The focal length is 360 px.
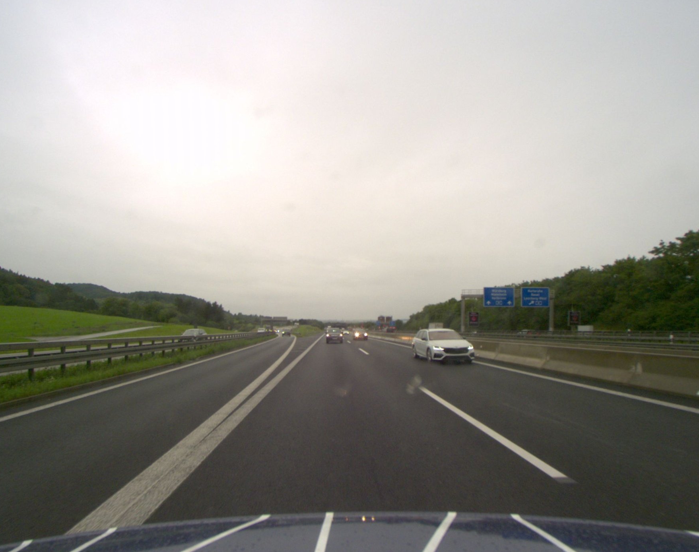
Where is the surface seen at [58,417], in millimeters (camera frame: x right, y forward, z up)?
(-5970, 6712, -2862)

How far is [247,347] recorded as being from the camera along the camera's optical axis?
1239 inches

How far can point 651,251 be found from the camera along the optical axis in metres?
57.6

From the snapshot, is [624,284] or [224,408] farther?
[624,284]

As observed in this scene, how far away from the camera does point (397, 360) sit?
698 inches

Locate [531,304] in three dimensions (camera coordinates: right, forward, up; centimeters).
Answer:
(3212, 6660, -546)

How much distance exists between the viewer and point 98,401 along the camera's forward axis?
8.33 metres

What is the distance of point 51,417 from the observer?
669 centimetres

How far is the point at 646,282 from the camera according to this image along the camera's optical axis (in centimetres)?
5639

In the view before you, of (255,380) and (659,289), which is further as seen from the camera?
(659,289)

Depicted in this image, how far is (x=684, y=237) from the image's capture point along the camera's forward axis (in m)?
53.1

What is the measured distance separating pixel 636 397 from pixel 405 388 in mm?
5051

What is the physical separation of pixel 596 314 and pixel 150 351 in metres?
71.4

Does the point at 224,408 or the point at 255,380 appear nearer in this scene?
the point at 224,408

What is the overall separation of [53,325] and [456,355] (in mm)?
80396

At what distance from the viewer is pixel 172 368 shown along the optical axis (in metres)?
16.0

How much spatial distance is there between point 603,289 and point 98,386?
7316cm

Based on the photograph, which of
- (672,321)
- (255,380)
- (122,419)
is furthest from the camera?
(672,321)

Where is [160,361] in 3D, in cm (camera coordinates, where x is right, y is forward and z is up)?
(-888, 1600, -400)

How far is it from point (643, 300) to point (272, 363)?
63.8 meters

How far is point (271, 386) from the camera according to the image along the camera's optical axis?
33.9 ft

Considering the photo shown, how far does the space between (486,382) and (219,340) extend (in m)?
23.3

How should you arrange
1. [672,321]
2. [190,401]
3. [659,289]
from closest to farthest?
[190,401] < [672,321] < [659,289]
